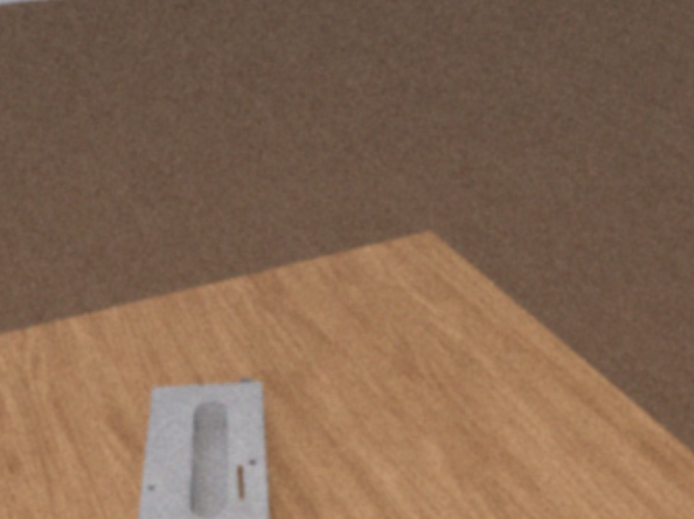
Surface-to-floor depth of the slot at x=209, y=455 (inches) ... 1.1
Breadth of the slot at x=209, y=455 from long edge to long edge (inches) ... 1.3
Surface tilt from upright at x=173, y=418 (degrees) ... 90
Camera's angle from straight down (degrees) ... 59
